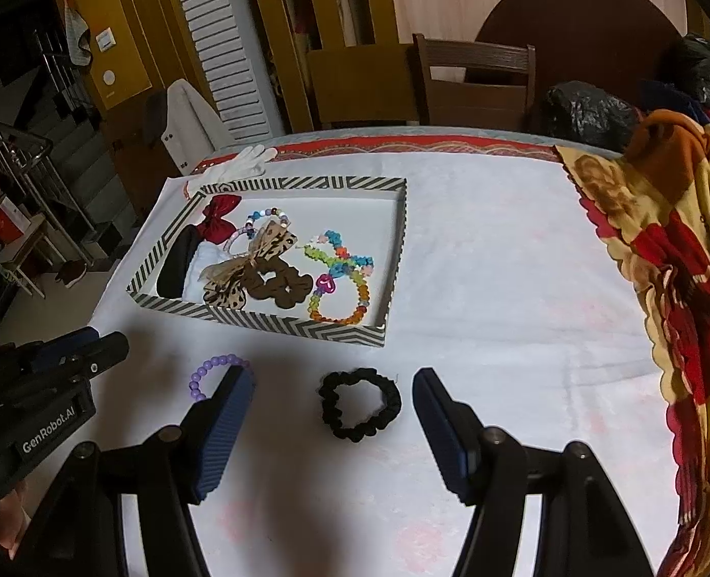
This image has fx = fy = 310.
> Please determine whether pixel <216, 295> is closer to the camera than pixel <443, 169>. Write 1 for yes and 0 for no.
1
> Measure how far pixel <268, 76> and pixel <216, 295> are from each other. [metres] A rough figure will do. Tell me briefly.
Roughly 1.10 m in a straight line.
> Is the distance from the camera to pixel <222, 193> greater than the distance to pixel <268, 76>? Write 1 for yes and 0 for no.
0
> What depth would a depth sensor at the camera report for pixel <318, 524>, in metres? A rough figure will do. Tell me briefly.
Somewhere near 0.19 m.
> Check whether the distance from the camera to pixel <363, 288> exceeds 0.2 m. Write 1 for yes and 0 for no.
1
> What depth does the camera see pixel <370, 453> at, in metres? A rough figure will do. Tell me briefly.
Maybe 0.22 m.
